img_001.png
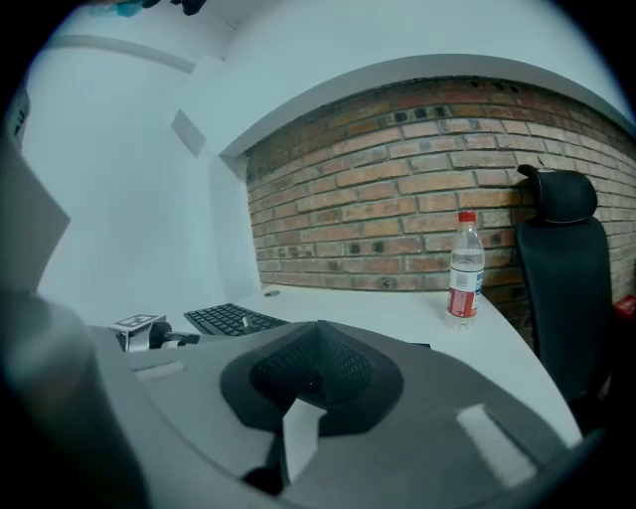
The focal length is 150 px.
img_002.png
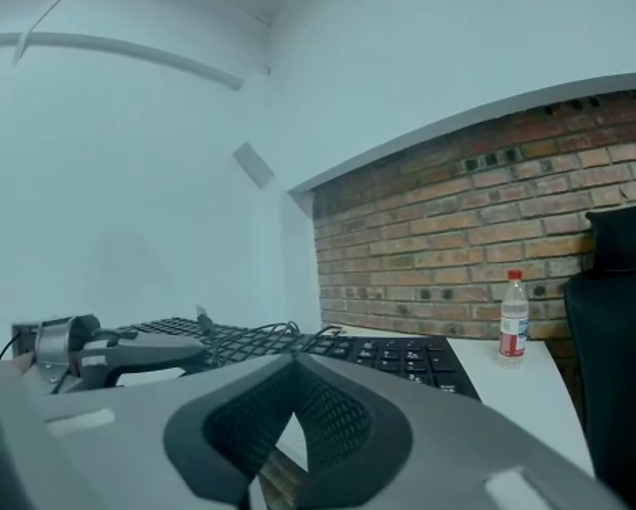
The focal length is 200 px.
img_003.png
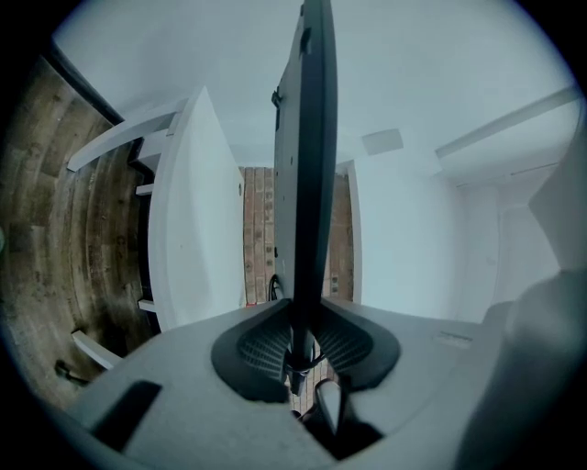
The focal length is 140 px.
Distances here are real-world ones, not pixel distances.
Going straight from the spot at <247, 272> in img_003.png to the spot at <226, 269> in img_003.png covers 31.9 cm.
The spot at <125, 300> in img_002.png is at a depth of 56.7 cm.
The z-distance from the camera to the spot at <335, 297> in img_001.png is 51.9 cm.
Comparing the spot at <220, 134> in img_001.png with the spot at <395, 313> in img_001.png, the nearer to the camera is the spot at <395, 313> in img_001.png.
